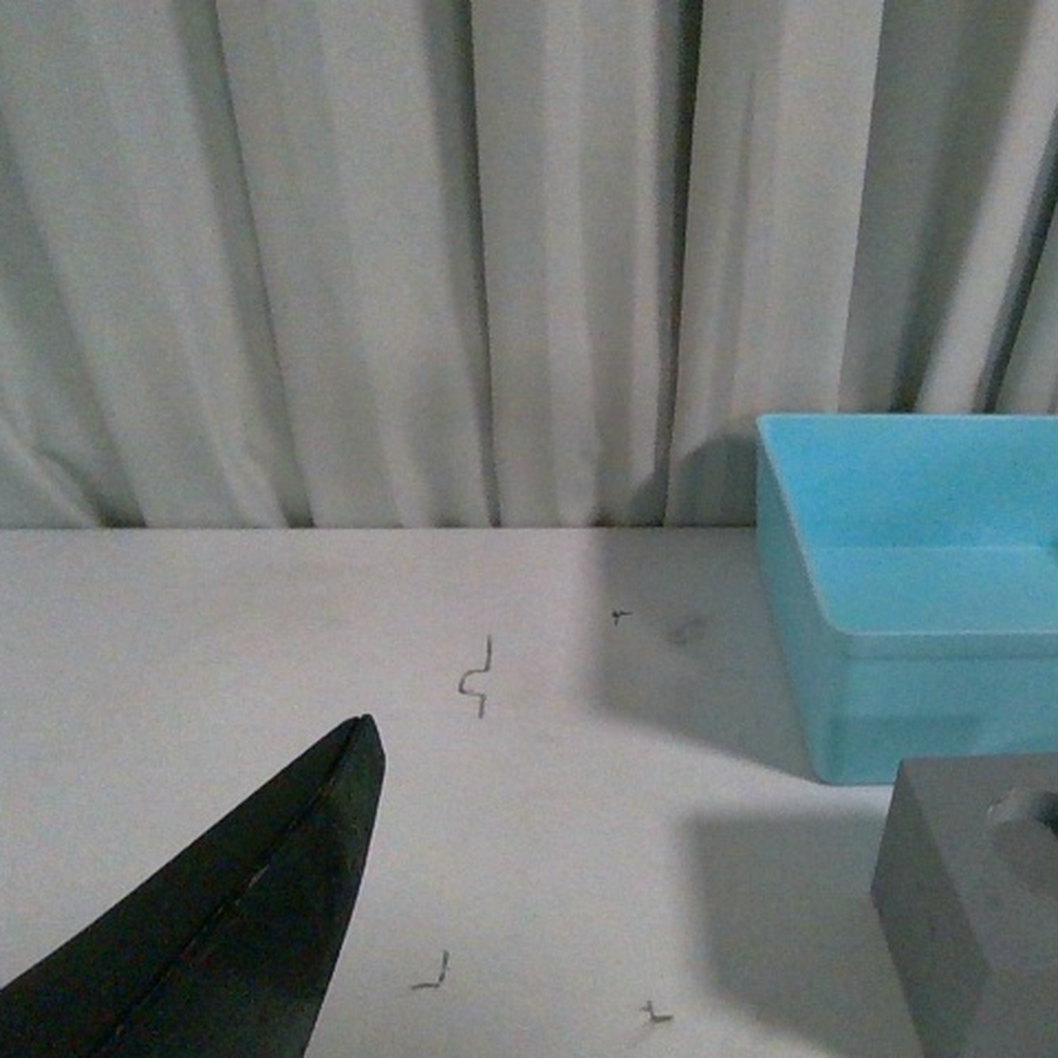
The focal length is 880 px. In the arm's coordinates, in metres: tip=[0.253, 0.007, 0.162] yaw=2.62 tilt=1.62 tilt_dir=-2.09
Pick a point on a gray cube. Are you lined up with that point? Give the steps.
Gray cube: pixel (1021, 957)
Going straight down, the gripper lands: below the image
Gap right in the image ≈ 0.114 m
Gap up in the image ≈ 0.098 m
Image right, in the arm's axes = (cos(yaw), sin(yaw)) = (cos(2.62), sin(2.62)) = (-0.867, 0.498)
Image up, in the arm's axes = (-sin(yaw), cos(yaw)) = (-0.498, -0.867)
Move = gap right × image right + gap up × image up = 0.114 × (-0.867, 0.498) + 0.098 × (-0.498, -0.867) = (-0.148, -0.028) m
Goal = tip + move = (0.253, 0.007) + (-0.148, -0.028) = (0.105, -0.021) m
Length of the move = √((-0.148)² + (-0.028)²) = 0.151 m
Lined up (within 0.02 m)? 0.151 ≥ 0.02, so no
